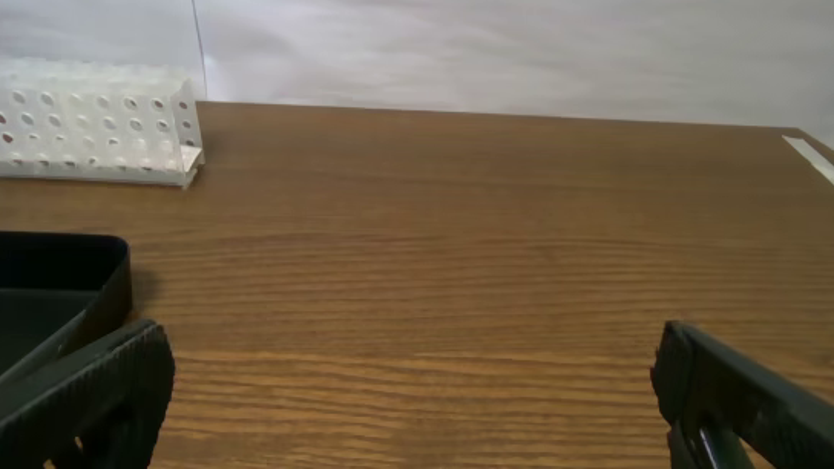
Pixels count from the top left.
(1) Tell me whether the tray seen at (16, 308) is left or right of the end effector. Tell me briefly.
Solution: Left, no doubt.
(2) Should the hand be moved left or right to match up with the rack seen at (77, 123)? Tell me briefly.
Solution: Left!
(3) how far forward must the claw go to be level with the rack seen at (77, 123)
Tell me briefly.
Solution: 0.297 m along the approach axis.
